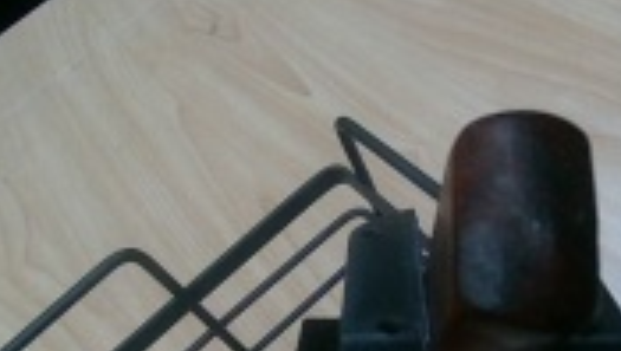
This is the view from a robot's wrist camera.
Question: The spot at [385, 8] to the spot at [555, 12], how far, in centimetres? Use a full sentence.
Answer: Between the spot at [385, 8] and the spot at [555, 12], the distance is 9.1cm.

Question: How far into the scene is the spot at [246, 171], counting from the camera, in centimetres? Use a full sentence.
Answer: In camera coordinates, the spot at [246, 171] has a depth of 37.8cm.

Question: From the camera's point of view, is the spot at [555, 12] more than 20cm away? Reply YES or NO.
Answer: YES

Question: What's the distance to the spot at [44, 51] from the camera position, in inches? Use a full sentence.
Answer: The distance from the camera to the spot at [44, 51] is 20.0in.

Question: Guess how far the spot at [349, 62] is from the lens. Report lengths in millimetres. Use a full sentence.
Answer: From where the picture was taken, the spot at [349, 62] is about 400mm away.

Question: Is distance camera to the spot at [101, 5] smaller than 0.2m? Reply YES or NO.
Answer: NO

